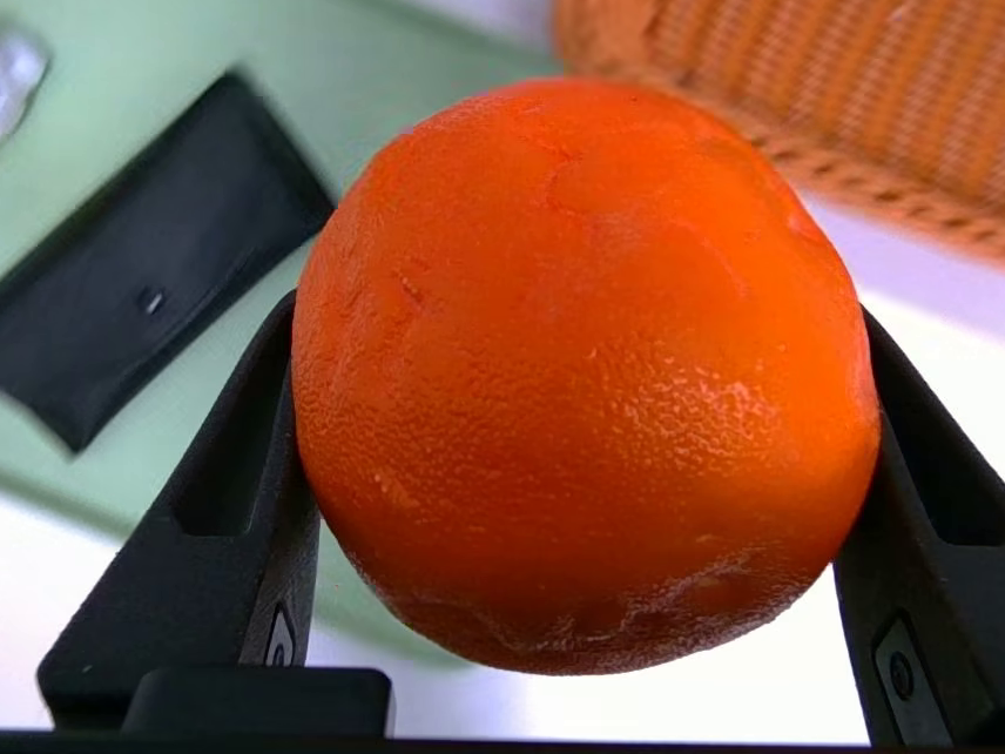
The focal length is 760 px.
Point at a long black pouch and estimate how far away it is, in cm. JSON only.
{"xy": [214, 203], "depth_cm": 30.6}
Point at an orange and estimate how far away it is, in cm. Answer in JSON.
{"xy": [589, 409], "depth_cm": 7.2}
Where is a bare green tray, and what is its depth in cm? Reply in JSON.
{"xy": [162, 0], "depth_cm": 33.9}
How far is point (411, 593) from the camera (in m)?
0.082
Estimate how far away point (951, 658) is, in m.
0.069
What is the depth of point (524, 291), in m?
0.074
